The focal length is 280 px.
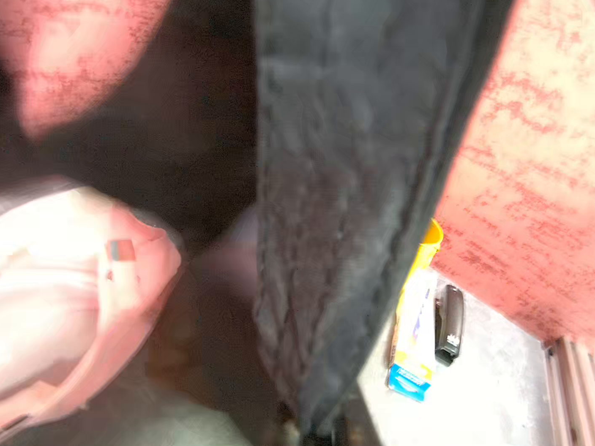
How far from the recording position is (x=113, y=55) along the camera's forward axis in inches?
15.24

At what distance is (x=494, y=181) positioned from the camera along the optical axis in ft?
1.469

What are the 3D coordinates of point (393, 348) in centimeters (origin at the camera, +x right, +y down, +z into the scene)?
(12.3, 14.8, 35.8)

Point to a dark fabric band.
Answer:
(336, 178)

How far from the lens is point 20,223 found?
0.297 metres

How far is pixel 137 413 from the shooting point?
0.261 metres

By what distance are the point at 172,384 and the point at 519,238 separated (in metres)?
0.537

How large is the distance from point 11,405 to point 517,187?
2.019ft

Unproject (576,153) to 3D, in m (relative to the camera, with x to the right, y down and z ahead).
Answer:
(0.403, -0.094, 0.374)

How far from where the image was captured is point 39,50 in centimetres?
33.1

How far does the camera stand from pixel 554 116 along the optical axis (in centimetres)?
37.3

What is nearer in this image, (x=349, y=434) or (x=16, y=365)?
(x=349, y=434)

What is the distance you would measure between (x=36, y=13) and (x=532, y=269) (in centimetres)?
75.1

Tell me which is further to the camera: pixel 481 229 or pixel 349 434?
pixel 481 229

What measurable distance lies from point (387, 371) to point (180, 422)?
0.737 ft

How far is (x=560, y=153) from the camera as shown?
15.11 inches

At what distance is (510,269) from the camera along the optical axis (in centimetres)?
48.5

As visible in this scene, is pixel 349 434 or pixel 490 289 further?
pixel 490 289
